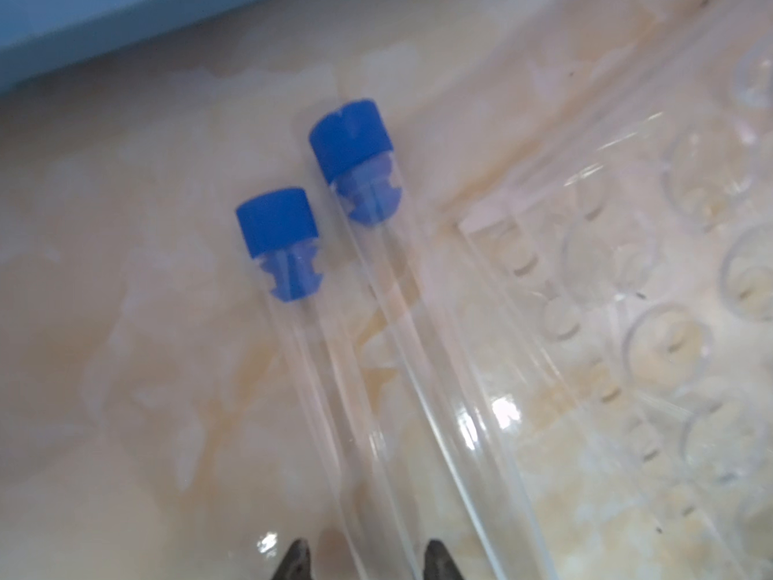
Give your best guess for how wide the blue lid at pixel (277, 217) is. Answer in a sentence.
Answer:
For the blue lid at pixel (277, 217), the width is 0.015 m.
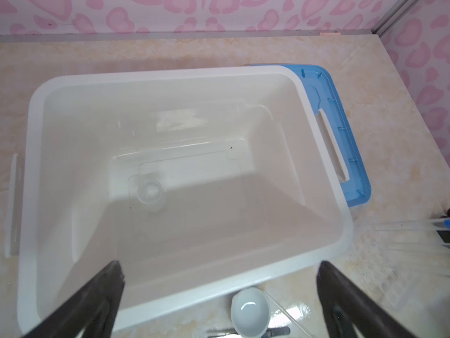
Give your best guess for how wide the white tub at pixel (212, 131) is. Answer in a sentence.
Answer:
For the white tub at pixel (212, 131), the width is 0.328 m.
